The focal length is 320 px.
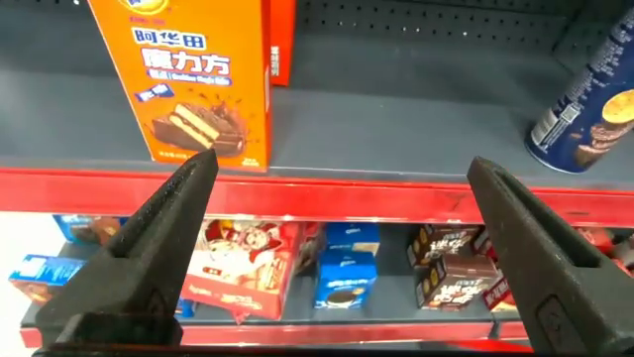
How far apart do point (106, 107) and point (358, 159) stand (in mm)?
252

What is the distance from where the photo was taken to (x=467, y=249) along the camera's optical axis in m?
0.629

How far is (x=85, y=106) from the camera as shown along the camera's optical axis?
315 millimetres

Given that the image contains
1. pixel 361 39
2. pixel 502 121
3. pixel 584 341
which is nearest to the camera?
pixel 584 341

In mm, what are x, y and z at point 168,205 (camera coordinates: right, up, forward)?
(-43, -7, 94)

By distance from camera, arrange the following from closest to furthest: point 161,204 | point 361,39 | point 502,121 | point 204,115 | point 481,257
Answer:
point 161,204
point 204,115
point 502,121
point 361,39
point 481,257

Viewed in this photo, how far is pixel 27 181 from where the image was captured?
0.268 m

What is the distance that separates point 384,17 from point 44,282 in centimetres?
65.8

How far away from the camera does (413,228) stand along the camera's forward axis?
74.4 centimetres

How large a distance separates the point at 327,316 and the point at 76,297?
0.577 m

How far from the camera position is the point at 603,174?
32.5cm

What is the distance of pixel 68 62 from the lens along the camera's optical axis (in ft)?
1.178

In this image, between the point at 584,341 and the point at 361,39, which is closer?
the point at 584,341

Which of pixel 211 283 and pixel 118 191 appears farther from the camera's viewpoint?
pixel 211 283

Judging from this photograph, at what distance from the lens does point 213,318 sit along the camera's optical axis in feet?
1.894

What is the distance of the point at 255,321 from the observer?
1.905 ft

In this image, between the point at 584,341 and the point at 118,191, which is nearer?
the point at 584,341

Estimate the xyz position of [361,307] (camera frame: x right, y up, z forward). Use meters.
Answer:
(0.084, -0.238, 0.615)

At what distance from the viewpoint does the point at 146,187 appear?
0.907 feet

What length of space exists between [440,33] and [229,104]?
39.0 centimetres

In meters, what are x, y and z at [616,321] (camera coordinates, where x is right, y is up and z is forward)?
(0.060, -0.028, 0.064)

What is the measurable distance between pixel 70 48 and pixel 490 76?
20.96 inches

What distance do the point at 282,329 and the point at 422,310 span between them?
270mm
